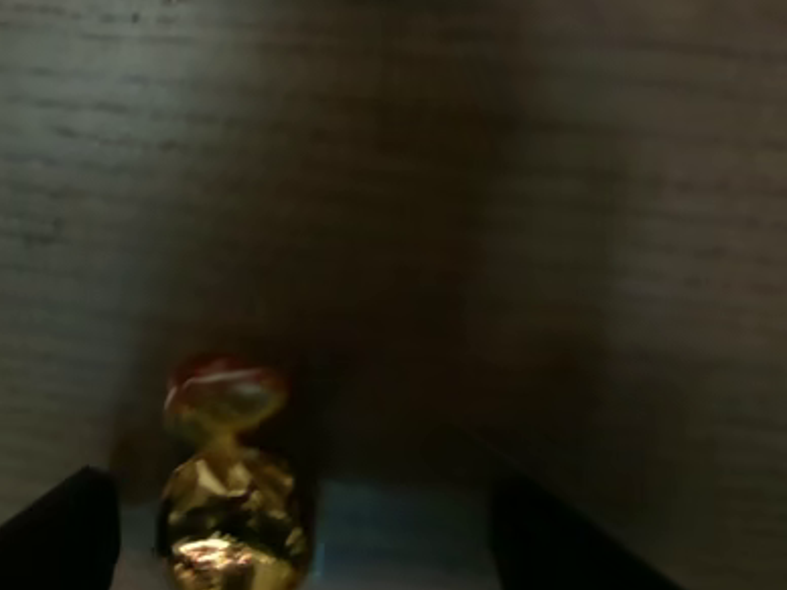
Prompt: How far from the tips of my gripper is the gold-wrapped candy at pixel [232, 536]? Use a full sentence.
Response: Measured from the fingertips, the gold-wrapped candy at pixel [232, 536] is 18 mm away.

